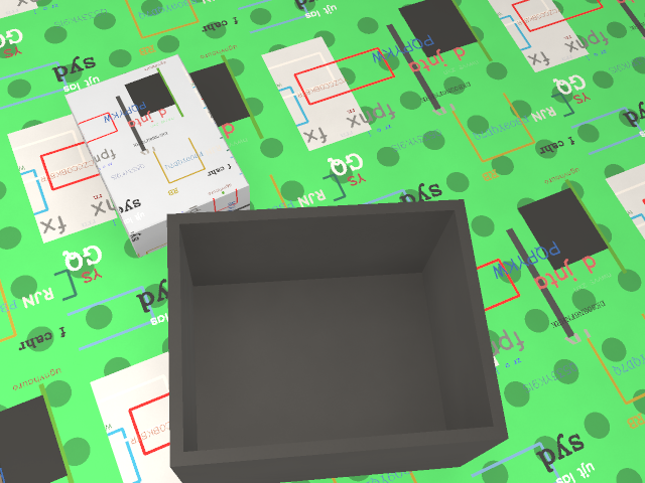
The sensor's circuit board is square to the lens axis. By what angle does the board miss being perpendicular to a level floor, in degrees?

Approx. 66 deg

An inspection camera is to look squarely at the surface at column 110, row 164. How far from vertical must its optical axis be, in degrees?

Approx. 0 deg

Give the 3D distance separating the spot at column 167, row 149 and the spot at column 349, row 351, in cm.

Approx. 16 centimeters

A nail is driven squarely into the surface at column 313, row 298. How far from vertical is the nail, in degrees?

Approx. 0 deg

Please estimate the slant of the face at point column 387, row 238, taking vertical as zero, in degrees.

Approx. 0 deg

